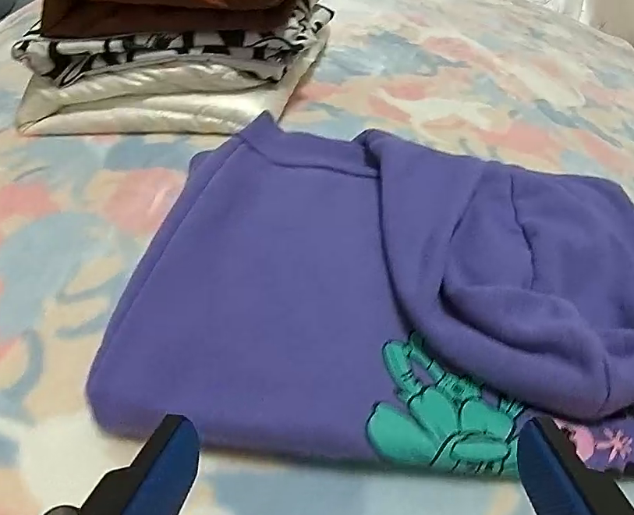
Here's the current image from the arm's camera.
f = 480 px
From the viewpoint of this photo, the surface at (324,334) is 267mm away.
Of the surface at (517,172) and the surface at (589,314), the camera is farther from the surface at (517,172).
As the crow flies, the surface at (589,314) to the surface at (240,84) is 361mm.
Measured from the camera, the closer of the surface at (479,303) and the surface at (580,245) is the surface at (479,303).
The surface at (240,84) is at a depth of 439mm.
